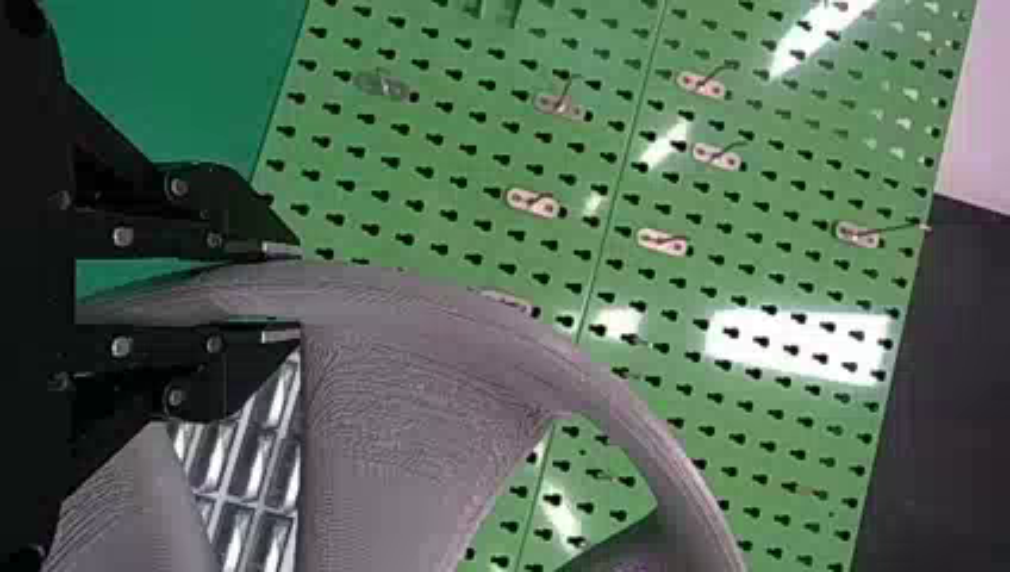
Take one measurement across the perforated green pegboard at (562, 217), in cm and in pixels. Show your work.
Actual size ≈ 97.5 cm
Edge pixels: (264, 151), (908, 295)
Apparent size = √((908 - 264)² + (295 - 151)²) = 660 px
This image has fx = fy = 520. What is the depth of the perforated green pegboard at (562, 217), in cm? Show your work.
Distance from the camera = focal length × actual size / apparent size = 520 × 97.5 / 660 = 76.8 cm
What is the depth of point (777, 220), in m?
0.771
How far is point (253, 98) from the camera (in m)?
0.641
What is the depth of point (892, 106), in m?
0.800
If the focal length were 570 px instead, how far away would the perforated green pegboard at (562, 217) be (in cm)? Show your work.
Distance from the camera = focal length × actual size / apparent size = 570 × 97.5 / 660 = 84.2 cm
